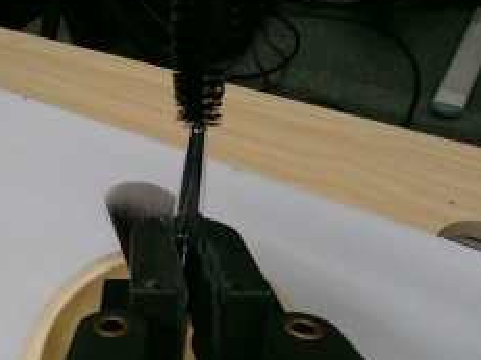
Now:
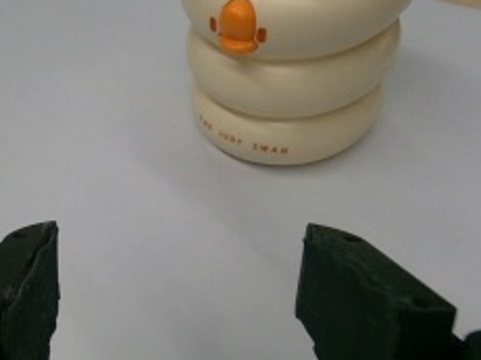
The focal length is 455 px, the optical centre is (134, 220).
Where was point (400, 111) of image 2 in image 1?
out of view
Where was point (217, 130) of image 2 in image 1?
out of view
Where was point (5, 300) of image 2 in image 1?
on the gripper
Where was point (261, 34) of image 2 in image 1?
out of view
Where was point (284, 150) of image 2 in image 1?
out of view
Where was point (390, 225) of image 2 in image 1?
out of view
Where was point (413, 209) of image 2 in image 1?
out of view
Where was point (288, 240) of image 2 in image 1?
out of view
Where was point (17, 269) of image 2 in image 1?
on the gripper
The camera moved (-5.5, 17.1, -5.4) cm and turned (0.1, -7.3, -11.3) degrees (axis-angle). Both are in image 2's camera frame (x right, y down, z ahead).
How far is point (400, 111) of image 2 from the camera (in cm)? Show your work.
Same point in image 1: out of view, so can't triangulate
Estimated depth ~ 25.3 cm
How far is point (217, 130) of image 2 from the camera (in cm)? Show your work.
Same point in image 1: out of view, so can't triangulate
Estimated depth ~ 24.0 cm
